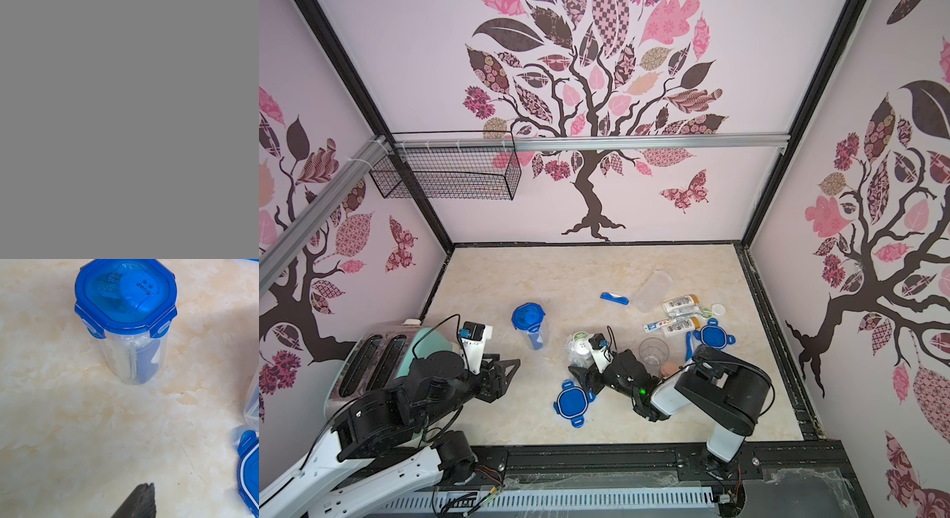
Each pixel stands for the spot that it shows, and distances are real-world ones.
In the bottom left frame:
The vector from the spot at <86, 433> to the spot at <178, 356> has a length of 6 inches.
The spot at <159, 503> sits 12 inches from the camera.
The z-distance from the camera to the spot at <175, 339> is 15 inches.
